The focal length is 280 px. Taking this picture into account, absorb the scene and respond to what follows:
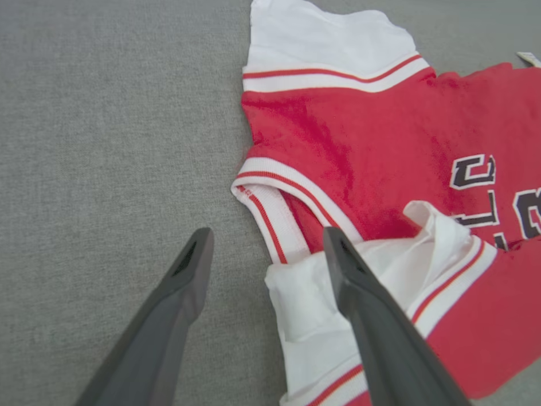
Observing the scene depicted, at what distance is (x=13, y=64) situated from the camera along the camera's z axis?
166 millimetres

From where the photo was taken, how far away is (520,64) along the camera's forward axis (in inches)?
11.22

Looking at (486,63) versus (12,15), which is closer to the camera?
(12,15)

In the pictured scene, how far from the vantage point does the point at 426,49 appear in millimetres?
246

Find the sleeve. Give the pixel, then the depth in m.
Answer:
(310, 295), 0.121 m

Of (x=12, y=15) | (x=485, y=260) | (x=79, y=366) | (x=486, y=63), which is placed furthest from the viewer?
(x=486, y=63)

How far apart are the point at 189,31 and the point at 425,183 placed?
0.193 metres

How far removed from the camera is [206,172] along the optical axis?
16.2 cm

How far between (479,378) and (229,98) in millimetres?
225

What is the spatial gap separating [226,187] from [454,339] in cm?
15.6

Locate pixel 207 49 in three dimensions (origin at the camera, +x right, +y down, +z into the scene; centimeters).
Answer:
(-4.3, -10.6, 19.5)

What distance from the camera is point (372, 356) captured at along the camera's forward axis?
0.066 m

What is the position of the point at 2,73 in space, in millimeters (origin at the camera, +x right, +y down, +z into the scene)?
(-159, -78, 162)

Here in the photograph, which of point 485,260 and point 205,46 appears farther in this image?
point 205,46

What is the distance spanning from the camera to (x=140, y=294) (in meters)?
0.136

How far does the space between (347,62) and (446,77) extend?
3.22 inches

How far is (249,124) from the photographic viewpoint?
16.9 cm

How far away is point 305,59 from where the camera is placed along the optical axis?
0.193 m
